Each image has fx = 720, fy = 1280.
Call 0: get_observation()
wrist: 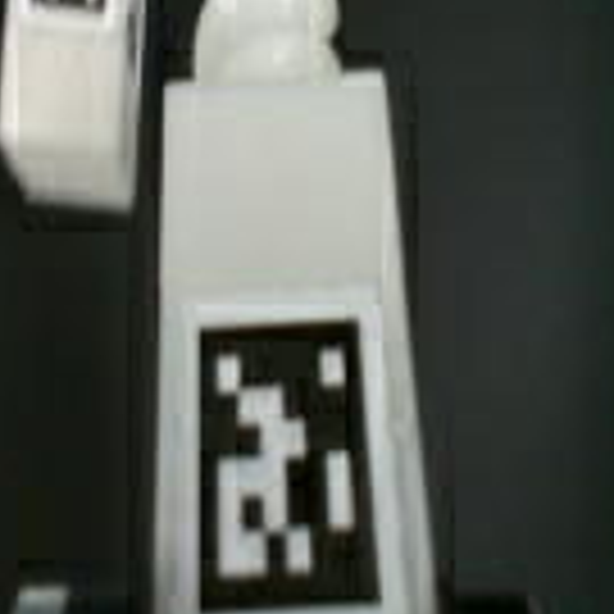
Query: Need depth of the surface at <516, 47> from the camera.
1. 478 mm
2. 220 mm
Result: 2
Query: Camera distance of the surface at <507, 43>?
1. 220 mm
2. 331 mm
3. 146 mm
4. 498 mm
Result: 1
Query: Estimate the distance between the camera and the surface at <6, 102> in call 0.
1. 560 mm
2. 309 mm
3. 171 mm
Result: 3
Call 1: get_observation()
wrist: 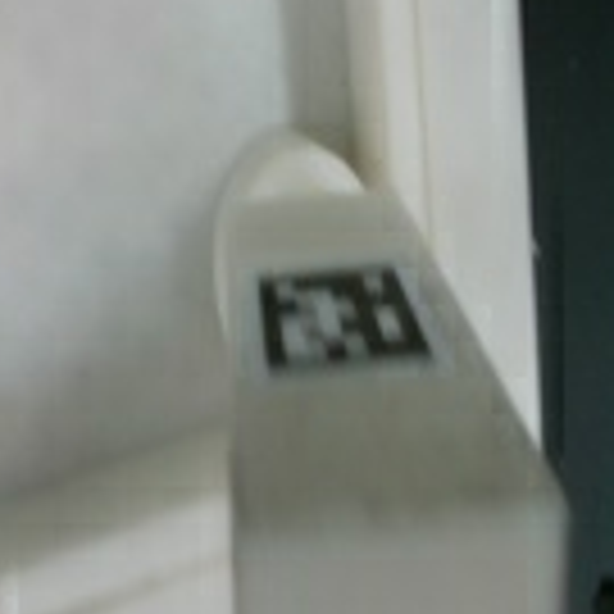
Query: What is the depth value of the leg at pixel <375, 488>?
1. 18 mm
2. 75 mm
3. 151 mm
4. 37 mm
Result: 2
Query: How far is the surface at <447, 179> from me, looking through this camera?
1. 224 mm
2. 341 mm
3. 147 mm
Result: 3
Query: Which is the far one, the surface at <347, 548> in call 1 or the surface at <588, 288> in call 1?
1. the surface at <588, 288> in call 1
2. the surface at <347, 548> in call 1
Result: 1
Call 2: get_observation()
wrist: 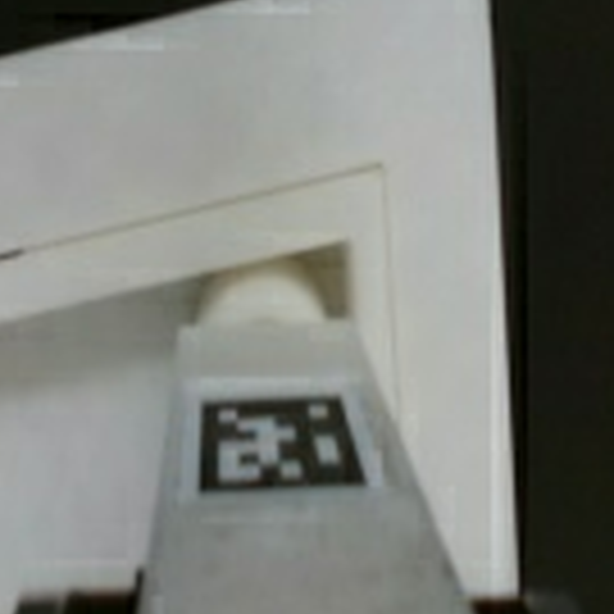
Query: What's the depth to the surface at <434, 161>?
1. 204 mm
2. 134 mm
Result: 2
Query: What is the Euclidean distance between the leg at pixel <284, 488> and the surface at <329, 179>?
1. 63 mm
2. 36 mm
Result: 1
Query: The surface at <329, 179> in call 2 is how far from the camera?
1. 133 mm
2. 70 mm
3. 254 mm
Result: 1
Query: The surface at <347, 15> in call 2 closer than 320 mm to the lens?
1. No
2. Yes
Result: 2
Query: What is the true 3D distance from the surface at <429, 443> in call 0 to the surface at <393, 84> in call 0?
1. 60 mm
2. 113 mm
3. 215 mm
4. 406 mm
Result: 1
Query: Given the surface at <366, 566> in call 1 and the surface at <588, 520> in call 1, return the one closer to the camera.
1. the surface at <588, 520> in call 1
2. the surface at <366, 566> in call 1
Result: 2
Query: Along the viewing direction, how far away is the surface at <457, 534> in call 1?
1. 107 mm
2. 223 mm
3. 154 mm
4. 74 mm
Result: 4
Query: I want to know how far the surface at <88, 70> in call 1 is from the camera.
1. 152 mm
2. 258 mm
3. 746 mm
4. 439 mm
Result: 1
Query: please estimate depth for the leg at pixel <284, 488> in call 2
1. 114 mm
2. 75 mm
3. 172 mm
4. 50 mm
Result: 2
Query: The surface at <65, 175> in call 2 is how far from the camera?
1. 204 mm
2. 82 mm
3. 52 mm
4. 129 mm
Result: 4
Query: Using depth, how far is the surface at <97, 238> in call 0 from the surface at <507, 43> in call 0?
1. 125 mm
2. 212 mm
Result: 1
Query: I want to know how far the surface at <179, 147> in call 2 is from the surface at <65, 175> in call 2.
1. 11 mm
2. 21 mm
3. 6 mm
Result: 2
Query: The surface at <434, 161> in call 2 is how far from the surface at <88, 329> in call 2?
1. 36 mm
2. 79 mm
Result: 2
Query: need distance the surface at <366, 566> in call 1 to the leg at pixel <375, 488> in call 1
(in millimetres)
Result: 5 mm
